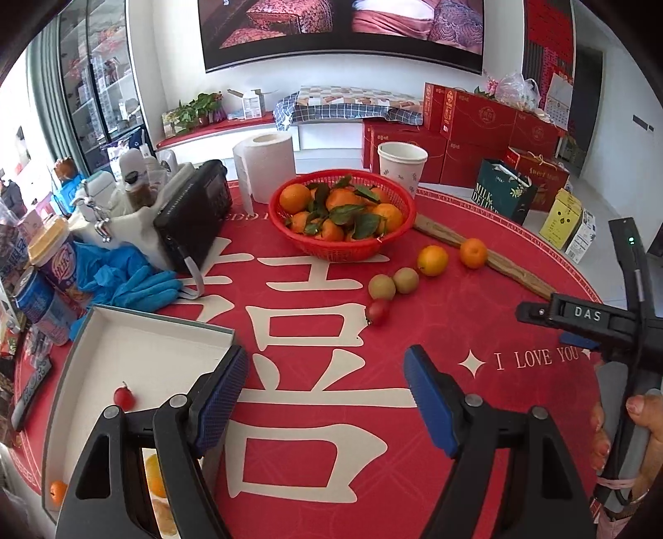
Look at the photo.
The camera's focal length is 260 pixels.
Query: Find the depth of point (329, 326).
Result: 9.0 in
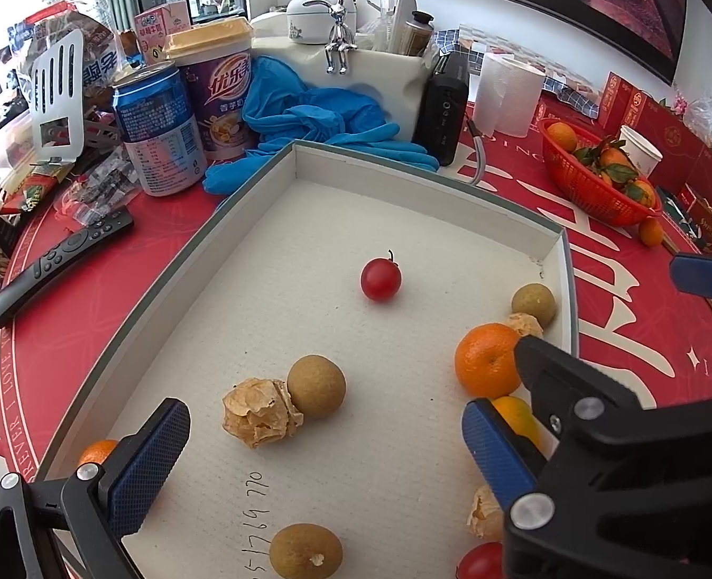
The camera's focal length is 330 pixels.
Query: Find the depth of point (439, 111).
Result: 9.2 in
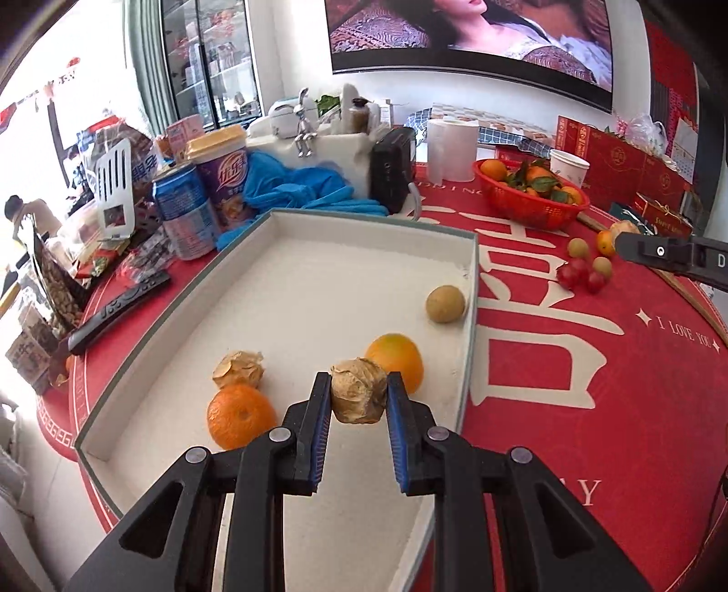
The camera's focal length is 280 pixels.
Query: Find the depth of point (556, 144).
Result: 40.0 in
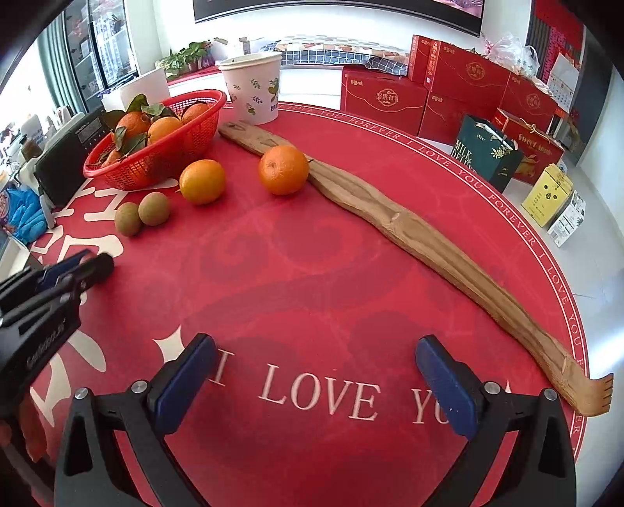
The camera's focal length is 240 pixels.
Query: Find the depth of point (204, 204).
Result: 6.4 in
